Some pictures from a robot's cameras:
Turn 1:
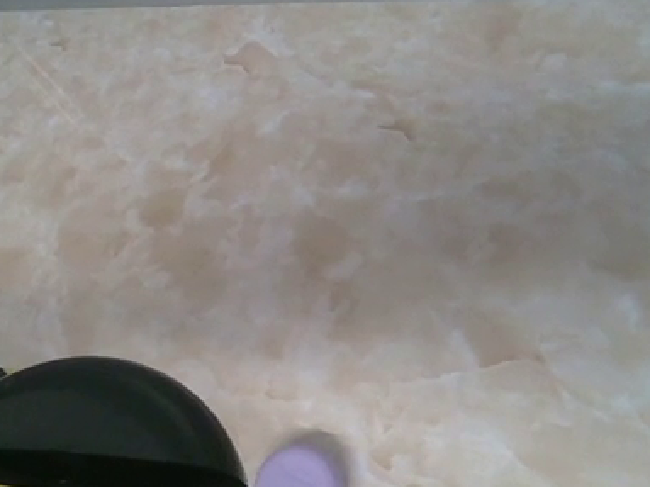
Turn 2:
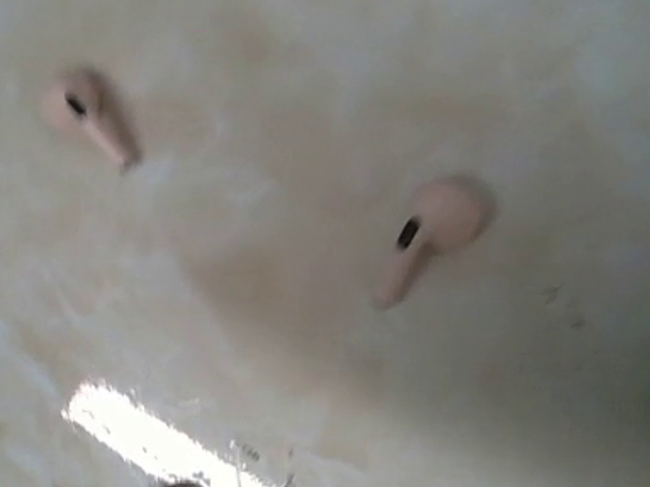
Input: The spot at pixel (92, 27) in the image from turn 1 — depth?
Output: About 63.1 centimetres
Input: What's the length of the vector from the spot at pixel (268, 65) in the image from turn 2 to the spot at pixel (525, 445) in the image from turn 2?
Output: About 11.4 centimetres
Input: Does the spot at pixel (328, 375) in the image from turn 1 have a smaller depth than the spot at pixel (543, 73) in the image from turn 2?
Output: No
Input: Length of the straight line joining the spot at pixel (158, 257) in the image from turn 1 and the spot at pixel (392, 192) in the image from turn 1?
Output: About 16.9 centimetres
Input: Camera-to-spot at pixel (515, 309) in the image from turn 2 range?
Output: About 16.0 centimetres
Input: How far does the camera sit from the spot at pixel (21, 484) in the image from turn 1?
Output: About 9.7 centimetres
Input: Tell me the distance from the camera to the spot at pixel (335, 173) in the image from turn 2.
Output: About 17.2 centimetres
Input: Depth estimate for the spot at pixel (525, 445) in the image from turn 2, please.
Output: About 15.6 centimetres
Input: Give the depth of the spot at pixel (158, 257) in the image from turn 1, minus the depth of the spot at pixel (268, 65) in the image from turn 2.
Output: 29.1 centimetres
